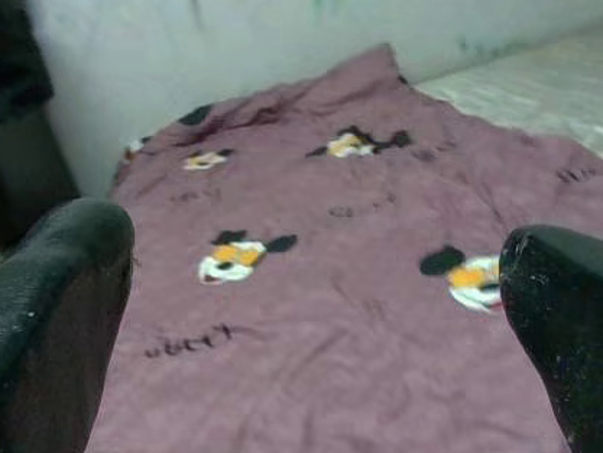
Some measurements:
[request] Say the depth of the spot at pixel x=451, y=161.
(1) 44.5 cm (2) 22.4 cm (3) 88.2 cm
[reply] 3
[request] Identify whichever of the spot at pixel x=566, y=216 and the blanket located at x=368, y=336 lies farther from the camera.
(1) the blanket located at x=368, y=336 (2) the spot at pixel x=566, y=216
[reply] 2
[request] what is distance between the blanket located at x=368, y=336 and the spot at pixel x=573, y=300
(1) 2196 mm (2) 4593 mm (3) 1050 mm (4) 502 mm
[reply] 4
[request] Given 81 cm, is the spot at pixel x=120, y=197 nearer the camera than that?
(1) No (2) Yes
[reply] 1
